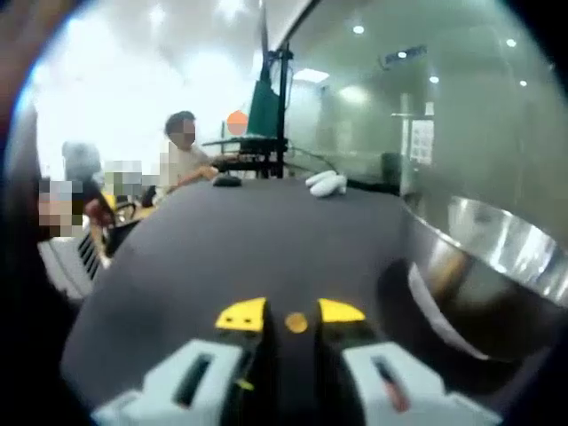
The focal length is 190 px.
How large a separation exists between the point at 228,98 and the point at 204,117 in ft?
1.899

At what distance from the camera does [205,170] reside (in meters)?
1.202

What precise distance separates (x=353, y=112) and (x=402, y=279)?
0.835m

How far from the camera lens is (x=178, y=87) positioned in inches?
97.42

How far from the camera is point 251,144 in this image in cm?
80.1

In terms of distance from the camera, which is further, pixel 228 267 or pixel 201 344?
pixel 228 267

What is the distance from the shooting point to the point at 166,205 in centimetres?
37.8

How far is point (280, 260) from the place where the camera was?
0.203m

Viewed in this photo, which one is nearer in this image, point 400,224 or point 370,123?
point 400,224

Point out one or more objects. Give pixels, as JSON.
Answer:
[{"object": "stainless steel bowl", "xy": [484, 257]}]

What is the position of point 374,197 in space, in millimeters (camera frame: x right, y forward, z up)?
(248, 519, 52)

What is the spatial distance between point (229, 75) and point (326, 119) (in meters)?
2.900

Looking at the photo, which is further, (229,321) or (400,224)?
(400,224)

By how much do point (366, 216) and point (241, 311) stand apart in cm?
32.6

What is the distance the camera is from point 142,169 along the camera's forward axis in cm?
239.5

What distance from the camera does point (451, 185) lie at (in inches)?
15.13

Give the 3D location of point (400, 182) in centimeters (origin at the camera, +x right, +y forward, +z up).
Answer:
(38.8, 58.0, 11.6)

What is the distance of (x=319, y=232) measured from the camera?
0.275 meters
